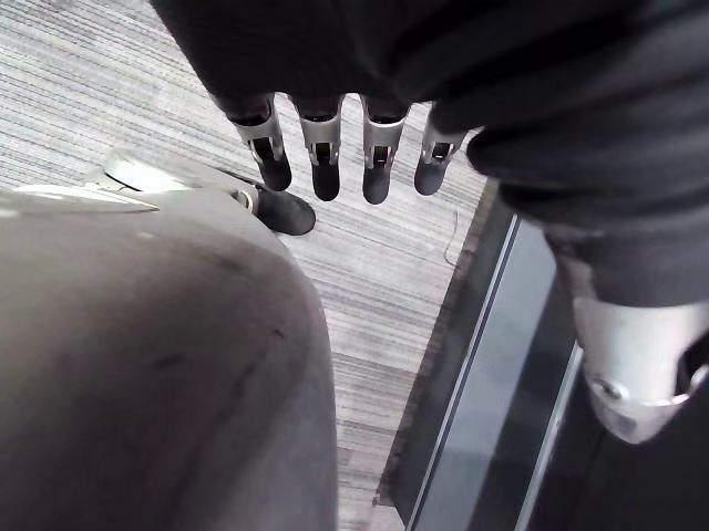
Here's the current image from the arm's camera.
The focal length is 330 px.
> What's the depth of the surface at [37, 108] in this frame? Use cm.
45.9
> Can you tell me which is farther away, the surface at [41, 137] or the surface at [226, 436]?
surface at [41, 137]
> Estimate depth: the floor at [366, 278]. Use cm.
60.6
